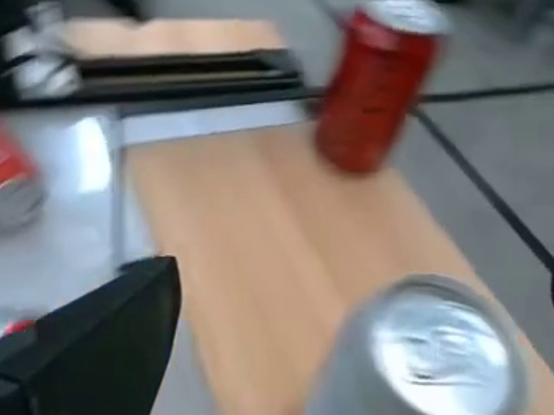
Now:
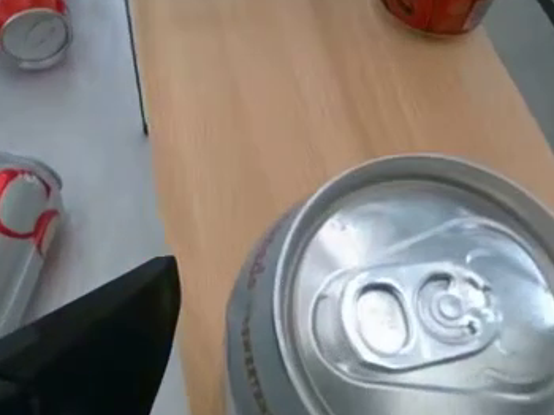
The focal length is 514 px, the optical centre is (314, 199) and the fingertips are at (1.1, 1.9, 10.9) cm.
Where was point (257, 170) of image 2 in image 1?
[255, 297]
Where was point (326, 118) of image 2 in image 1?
[296, 250]
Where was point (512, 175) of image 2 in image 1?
[434, 273]
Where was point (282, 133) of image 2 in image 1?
[267, 267]
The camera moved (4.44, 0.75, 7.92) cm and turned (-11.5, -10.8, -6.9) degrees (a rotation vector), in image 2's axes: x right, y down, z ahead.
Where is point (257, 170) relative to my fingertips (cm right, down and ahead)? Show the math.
In image 1: (255, 297)
Lens distortion: small
With the camera's turn undone = (255, 297) rotated by (11.5, 10.8, 6.9) degrees = (348, 191)
Shift in x = 348 - 257 = 91 px
Pixels from centre = 348 - 314 = 34 px
Depth = (focal length · move right - pixels from centre · move ahead) / shift = (514 · 4.44 - 34 · 7.92) / 91 = (2282.16 - 269.28) / 91 = 2012.88 / 91 = 22.1 cm
Right of the camera = (x - centre x) · depth / focal length = (257 - 314) · 22.1 / 514 = -2.5 cm
Down from the camera = (y - centre y) · depth / focal length = (170 - 199) · 22.1 / 514 = -1.2 cm
Offset = (right, down, depth) - fingertips = (-2.5, -1.2, 22.1) - (1.1, 1.9, 10.9) = (-3.6, -3.1, 11.2) cm
Between the fingers? no
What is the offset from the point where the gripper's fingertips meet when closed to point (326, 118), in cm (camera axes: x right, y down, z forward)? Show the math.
In image 1: (296, 250)
Lens distortion: small
With the camera's turn undone = (296, 250) rotated by (11.5, 10.8, 6.9) degrees = (394, 150)
Shift in x = 394 - 326 = 68 px
Pixels from centre = 394 - 314 = 80 px
Depth = (focal length · move right - pixels from centre · move ahead) / shift = (514 · 4.44 - 80 · 7.92) / 68 = (2282.16 - 633.6) / 68 = 1648.56 / 68 = 24.2 cm
Right of the camera = (x - centre x) · depth / focal length = (326 - 314) · 24.2 / 514 = 0.6 cm
Down from the camera = (y - centre y) · depth / focal length = (118 - 199) · 24.2 / 514 = -3.8 cm
Offset = (right, down, depth) - fingertips = (0.6, -3.8, 24.2) - (1.1, 1.9, 10.9) = (-0.5, -5.7, 13.3) cm
Between the fingers? no
